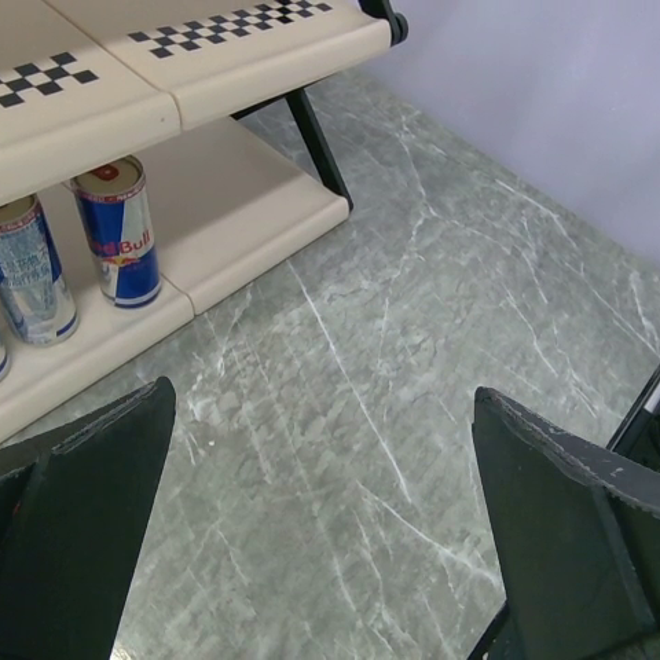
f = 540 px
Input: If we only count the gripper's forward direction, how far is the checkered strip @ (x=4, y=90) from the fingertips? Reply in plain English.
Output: 232 mm ahead.
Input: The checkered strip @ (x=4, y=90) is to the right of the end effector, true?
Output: nope
